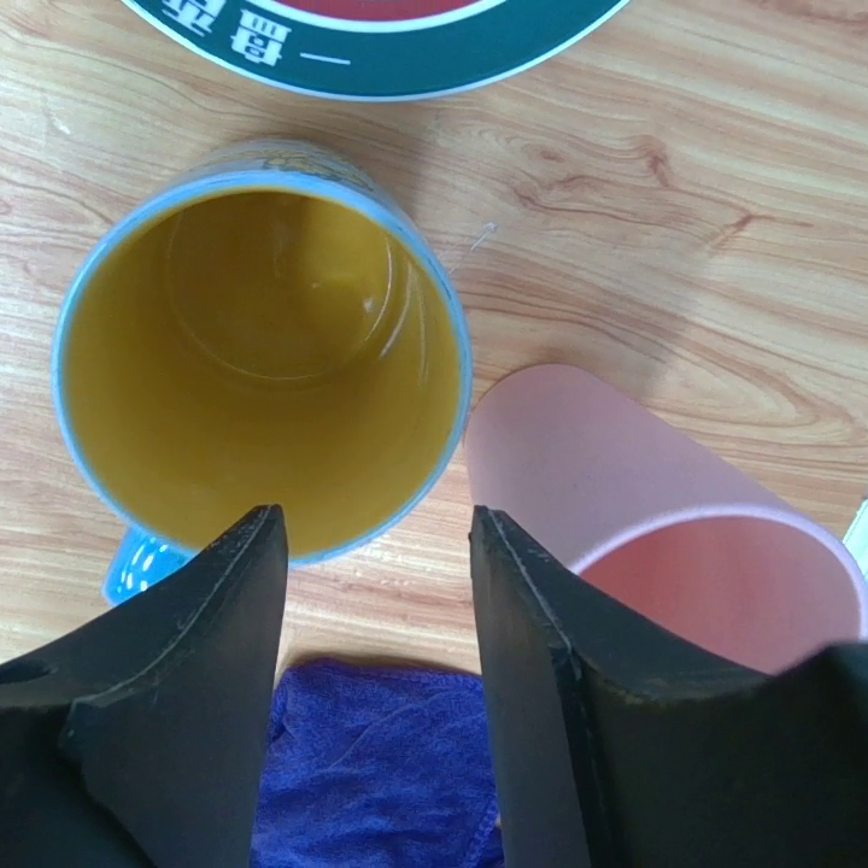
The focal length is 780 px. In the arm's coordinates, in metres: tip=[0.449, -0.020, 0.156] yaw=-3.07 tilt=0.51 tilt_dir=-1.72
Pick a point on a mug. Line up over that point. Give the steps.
Mug: at (263, 371)
Going straight down, the gripper lands at: (335, 344)
Error right in the picture ≈ -0.025 m
Error up in the picture ≈ -0.008 m
Picture right, in the arm's axes = (cos(yaw), sin(yaw)) = (cos(-3.07), sin(-3.07)) = (-0.997, -0.072)
Picture up, in the arm's axes = (-sin(yaw), cos(yaw)) = (0.072, -0.997)
Move = error right × picture right + error up × picture up = -0.025 × (-0.997, -0.072) + (-0.008) × (0.072, -0.997) = (0.024, 0.010) m
Goal = tip + move = (0.449, -0.020) + (0.024, 0.010) = (0.473, -0.010) m
Length of the move = √(0.024² + 0.010²) = 0.026 m
Lined up before the move (within 0.02 m)? 0.026 ≥ 0.02, so no
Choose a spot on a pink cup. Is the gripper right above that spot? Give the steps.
Pink cup: at (751, 598)
Going straight down, the gripper lands at: (335, 344)
Error right in the picture ≈ 0.110 m
Error up in the picture ≈ -0.055 m
Picture right, in the arm's axes = (cos(yaw), sin(yaw)) = (cos(-3.07), sin(-3.07)) = (-0.997, -0.072)
Picture up, in the arm's axes = (-sin(yaw), cos(yaw)) = (0.072, -0.997)
Move = error right × picture right + error up × picture up = 0.110 × (-0.997, -0.072) + (-0.055) × (0.072, -0.997) = (-0.114, 0.047) m
Goal = tip + move = (0.449, -0.020) + (-0.114, 0.047) = (0.335, 0.027) m
Length of the move = √((-0.114)² + 0.047²) = 0.123 m
Lined up (within 0.02 m)? 0.123 ≥ 0.02, so no
